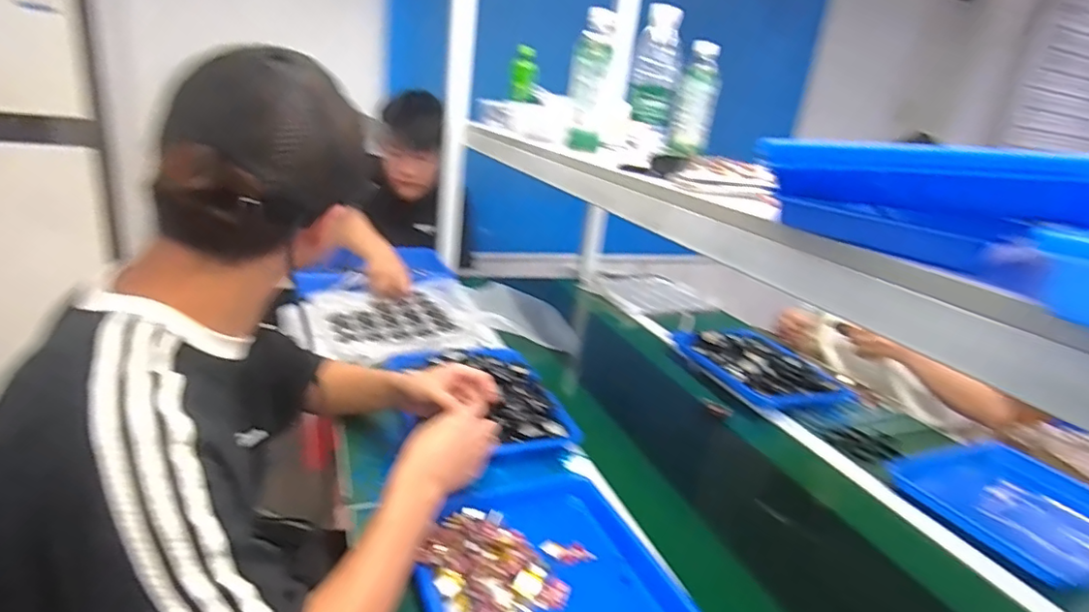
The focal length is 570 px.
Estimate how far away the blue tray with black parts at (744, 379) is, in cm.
120.8
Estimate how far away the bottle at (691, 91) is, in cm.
108.6
